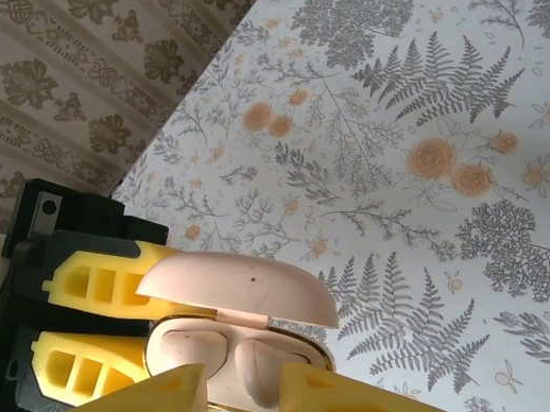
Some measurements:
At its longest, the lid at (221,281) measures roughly 47 millimeters.
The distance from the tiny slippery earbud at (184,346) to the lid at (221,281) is 24 millimeters.
